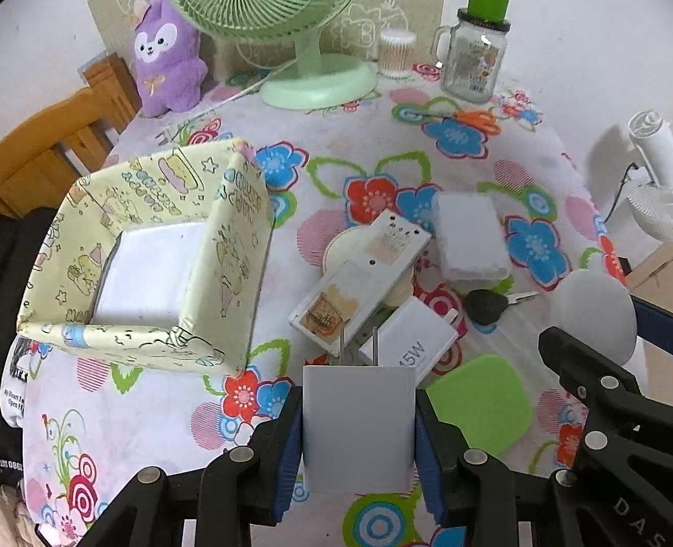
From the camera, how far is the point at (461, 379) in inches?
8.2 inches

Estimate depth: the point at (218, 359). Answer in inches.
7.0 inches

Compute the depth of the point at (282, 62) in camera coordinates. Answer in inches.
18.7 inches

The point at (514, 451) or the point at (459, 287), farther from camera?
the point at (459, 287)

